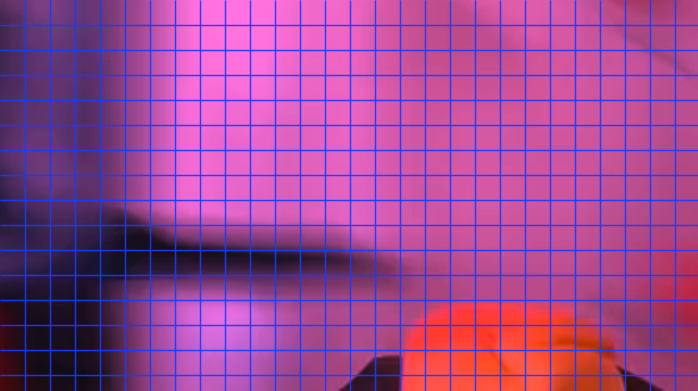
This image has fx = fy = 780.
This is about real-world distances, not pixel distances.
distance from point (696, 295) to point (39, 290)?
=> 0.21 m
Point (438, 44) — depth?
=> 0.33 m
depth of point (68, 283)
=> 0.25 m
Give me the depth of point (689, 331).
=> 0.24 m
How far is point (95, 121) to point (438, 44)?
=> 0.26 m
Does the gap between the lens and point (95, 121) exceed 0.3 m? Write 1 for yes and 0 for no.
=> 1
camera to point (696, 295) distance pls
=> 0.24 m
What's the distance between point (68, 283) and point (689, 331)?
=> 0.19 m
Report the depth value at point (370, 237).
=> 0.34 m
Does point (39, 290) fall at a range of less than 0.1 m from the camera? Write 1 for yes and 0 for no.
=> 0
